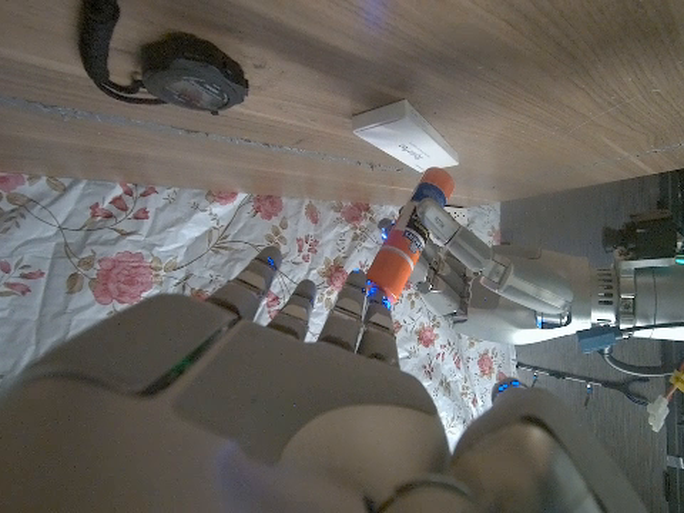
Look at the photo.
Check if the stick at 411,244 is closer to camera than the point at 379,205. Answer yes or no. yes
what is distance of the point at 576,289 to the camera 21.9 cm
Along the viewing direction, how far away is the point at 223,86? 23.3 cm
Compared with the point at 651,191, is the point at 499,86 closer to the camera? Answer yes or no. yes
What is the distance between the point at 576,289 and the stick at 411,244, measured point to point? 12.6 cm
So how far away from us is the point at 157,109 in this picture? 30.0 cm
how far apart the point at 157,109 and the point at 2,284 37.1 cm
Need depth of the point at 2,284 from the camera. 47.1 cm
